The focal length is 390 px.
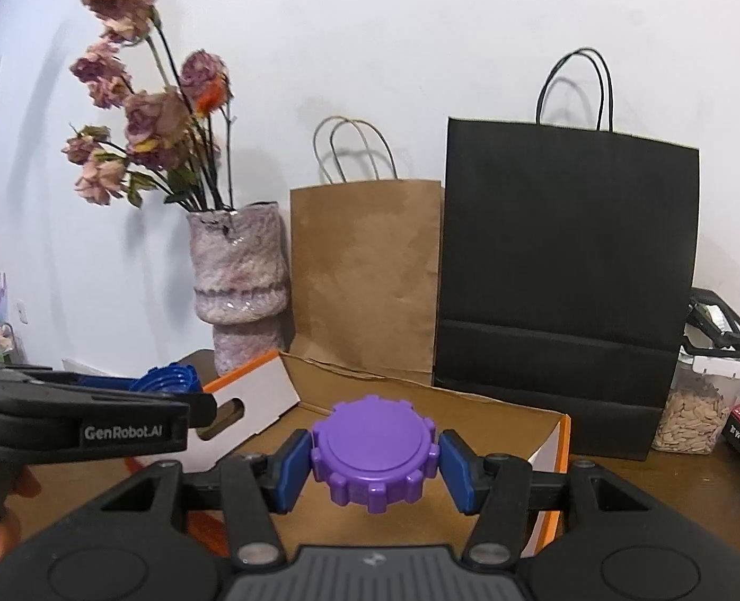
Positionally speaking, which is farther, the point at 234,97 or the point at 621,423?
the point at 234,97

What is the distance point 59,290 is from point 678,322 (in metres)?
1.32

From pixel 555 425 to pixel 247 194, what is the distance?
0.50 m

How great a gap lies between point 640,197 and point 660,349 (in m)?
0.14

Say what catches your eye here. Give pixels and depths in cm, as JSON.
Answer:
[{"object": "purple ridged cap", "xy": [373, 453], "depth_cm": 12.5}]

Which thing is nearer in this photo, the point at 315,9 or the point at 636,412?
the point at 636,412

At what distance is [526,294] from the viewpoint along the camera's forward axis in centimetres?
34.4

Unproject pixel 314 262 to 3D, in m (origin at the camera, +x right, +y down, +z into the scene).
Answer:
(-0.068, -0.047, 0.485)

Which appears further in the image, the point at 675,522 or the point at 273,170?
the point at 273,170

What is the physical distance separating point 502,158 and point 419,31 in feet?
0.75

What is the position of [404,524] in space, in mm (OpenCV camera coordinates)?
(27, 177, 276)

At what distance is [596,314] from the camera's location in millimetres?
319

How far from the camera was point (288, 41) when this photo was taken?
467 mm

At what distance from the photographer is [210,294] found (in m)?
0.46

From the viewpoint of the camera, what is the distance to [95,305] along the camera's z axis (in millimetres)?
807

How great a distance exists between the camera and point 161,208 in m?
0.64

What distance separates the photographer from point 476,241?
352mm

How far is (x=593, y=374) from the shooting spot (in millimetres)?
329
